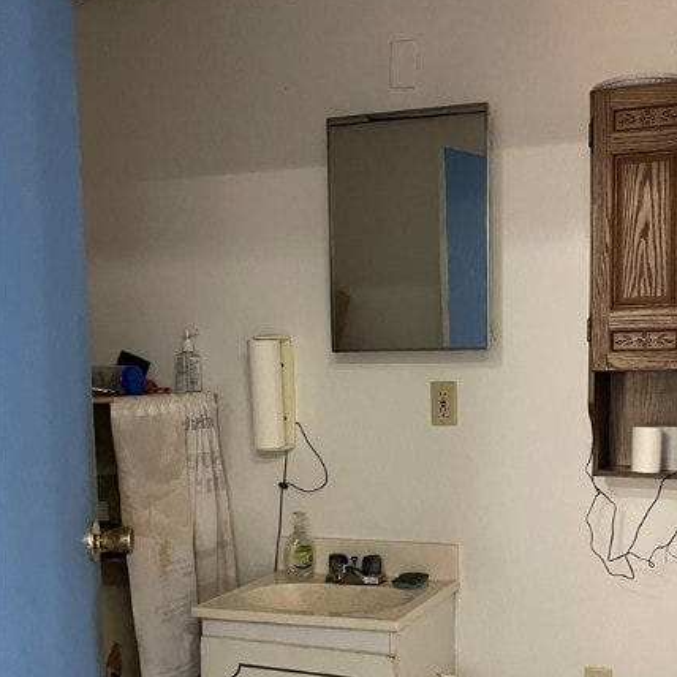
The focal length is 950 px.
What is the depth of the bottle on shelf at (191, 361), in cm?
273.2
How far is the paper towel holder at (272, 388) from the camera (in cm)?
259.4
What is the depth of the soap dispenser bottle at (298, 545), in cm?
266.0
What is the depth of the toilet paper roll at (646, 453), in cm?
220.5
